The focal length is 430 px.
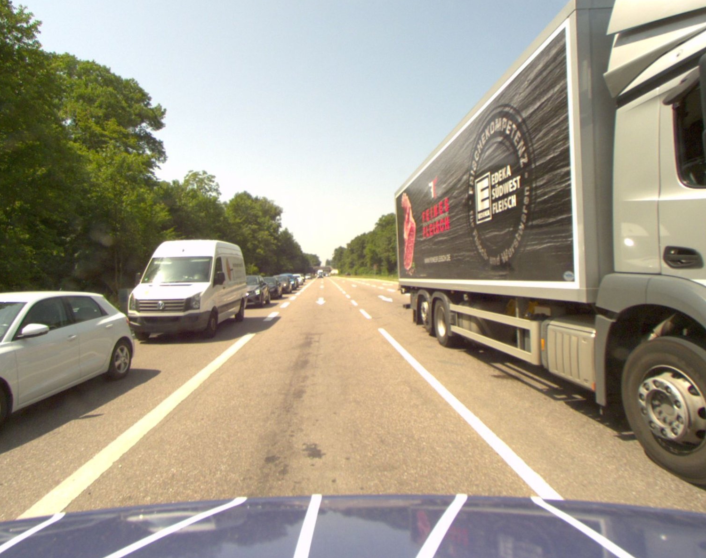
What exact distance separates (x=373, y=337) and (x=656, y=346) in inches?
287

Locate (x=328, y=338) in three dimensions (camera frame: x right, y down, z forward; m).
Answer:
(-0.65, 1.50, 10.83)

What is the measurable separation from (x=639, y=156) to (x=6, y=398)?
607cm

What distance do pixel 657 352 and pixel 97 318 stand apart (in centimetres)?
662

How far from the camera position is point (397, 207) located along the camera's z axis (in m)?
12.2

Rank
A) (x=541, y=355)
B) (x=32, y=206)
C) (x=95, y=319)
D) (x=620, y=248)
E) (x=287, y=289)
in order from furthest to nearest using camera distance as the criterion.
(x=287, y=289) > (x=32, y=206) > (x=95, y=319) > (x=541, y=355) > (x=620, y=248)

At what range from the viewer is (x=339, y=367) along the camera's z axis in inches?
295

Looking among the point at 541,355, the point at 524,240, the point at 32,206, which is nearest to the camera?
the point at 524,240

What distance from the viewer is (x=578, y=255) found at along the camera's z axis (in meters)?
4.01

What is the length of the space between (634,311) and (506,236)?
6.86 ft

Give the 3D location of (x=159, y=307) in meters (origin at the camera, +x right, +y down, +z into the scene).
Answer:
(-4.47, 0.65, 9.52)

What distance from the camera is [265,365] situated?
7.79 meters

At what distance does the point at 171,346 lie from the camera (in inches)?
390

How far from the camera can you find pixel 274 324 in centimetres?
1402

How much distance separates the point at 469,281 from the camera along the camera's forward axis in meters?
6.72

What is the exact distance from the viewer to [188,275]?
1175cm

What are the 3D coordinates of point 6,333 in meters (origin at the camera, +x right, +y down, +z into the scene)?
(-4.18, 0.65, 4.82)

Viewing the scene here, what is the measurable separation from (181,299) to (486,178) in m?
7.12

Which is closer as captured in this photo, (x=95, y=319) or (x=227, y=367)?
(x=95, y=319)

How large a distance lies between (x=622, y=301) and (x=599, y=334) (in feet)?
1.62

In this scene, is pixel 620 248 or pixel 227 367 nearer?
pixel 620 248

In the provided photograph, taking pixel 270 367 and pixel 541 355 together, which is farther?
pixel 270 367

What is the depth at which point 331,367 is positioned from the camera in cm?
756
